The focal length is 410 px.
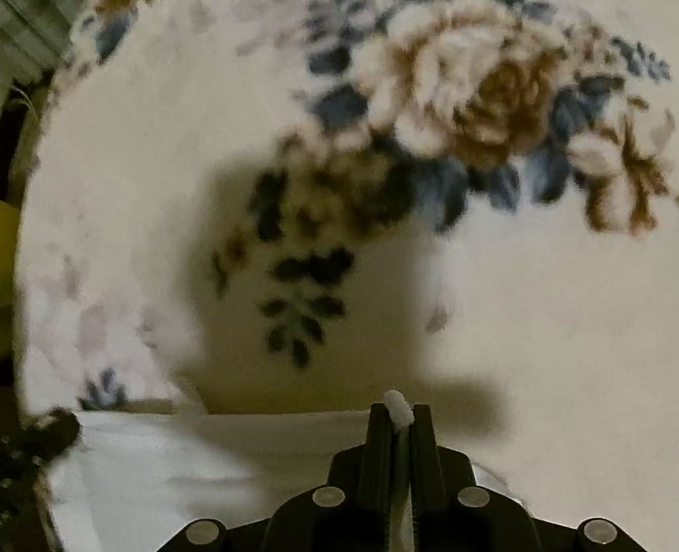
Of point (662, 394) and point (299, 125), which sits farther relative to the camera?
point (299, 125)

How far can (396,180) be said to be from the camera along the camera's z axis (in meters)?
0.149

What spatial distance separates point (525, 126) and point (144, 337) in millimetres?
187

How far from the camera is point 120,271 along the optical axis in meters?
0.177

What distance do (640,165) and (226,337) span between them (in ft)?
0.608

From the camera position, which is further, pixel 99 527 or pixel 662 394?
pixel 99 527

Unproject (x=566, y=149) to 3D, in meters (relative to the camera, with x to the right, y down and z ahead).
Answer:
(0.090, -0.053, 0.140)

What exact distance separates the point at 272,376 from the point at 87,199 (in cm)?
15.3

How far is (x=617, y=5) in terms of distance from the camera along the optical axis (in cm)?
15.1

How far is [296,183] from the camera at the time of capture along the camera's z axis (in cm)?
15.7

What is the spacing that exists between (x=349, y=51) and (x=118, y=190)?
133mm

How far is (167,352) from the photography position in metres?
0.163

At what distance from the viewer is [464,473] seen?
0.077m

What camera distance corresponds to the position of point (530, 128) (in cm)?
14.5

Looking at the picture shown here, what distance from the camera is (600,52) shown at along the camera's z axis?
0.483 ft

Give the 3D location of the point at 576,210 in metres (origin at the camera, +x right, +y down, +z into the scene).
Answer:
(0.089, -0.027, 0.134)

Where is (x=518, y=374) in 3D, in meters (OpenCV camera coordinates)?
(0.061, 0.033, 0.126)

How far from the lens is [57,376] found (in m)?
0.189

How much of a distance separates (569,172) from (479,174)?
0.124 feet

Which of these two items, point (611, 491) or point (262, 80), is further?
point (262, 80)
